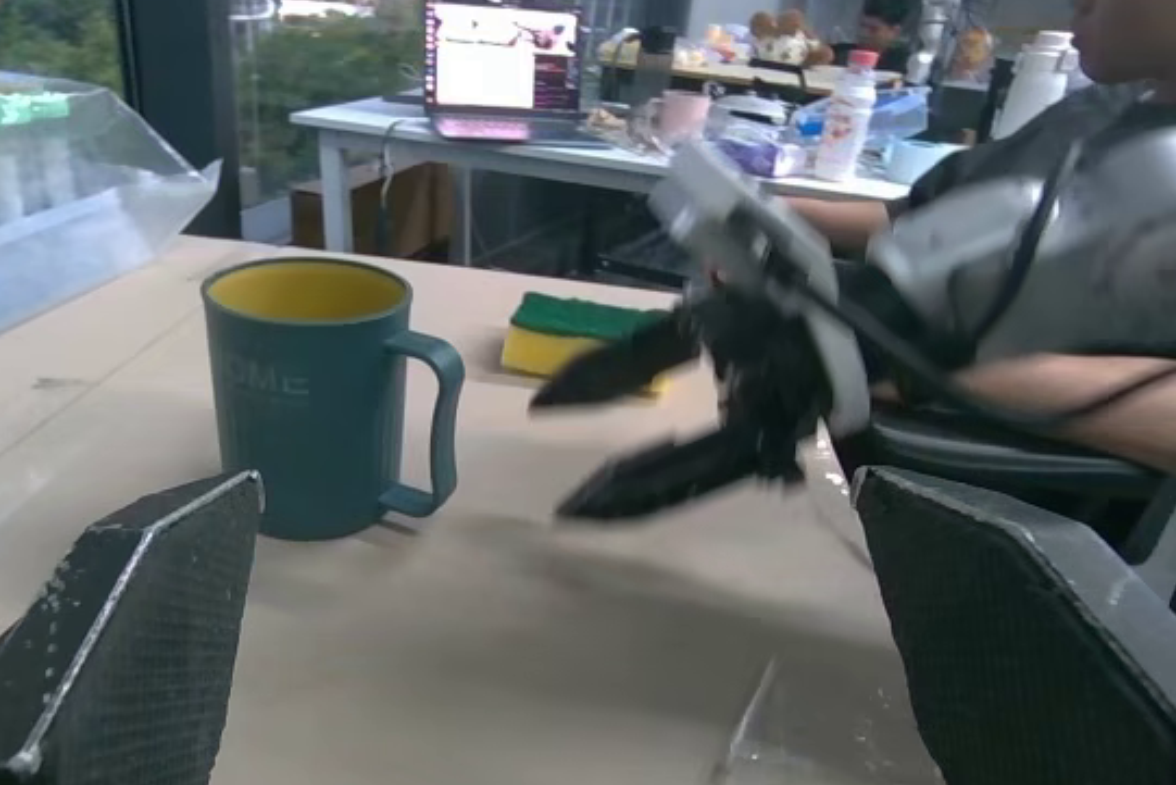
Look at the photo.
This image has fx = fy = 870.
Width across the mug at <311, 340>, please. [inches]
Maybe 3.6 in.

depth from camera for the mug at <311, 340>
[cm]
I'd say 29.6 cm.

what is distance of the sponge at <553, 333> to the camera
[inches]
Its depth is about 18.7 in.

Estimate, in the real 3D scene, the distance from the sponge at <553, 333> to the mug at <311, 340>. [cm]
About 20.5 cm apart.

